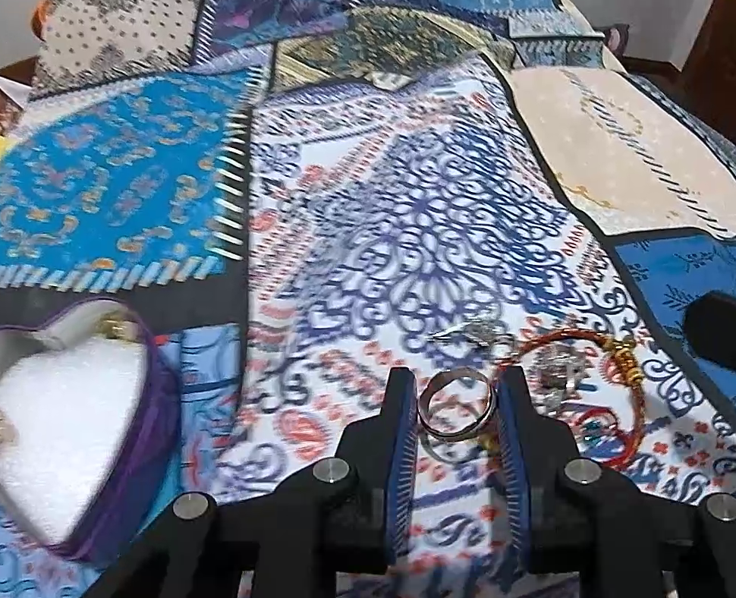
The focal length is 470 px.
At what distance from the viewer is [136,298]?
0.695ft

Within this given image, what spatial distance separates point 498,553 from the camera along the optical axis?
0.11 metres

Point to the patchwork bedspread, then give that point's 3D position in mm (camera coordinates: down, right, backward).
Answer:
(397, 232), at (-26, 11, -178)

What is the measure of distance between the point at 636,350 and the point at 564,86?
26.0 centimetres

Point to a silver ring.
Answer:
(456, 404)

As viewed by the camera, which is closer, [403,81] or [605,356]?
[605,356]

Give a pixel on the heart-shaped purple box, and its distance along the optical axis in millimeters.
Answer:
(71,422), 150 millimeters

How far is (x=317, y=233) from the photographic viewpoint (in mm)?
221

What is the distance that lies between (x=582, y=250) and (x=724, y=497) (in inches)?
5.42

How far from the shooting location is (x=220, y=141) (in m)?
0.27

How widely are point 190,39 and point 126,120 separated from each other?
246 millimetres

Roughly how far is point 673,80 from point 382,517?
2453 millimetres

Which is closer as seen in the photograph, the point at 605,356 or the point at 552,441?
the point at 552,441

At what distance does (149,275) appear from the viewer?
0.22 m

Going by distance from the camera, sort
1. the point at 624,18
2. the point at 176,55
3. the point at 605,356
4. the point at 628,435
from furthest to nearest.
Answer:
the point at 624,18
the point at 176,55
the point at 605,356
the point at 628,435

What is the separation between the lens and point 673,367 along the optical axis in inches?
5.53

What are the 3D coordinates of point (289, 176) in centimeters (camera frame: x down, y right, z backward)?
(-6.9, -4.7, -26.1)

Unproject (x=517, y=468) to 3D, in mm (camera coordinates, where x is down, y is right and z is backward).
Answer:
(34, 28, -85)

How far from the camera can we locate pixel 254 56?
39.4 centimetres

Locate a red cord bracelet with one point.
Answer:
(618, 384)

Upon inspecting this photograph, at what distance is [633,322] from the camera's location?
0.16 meters
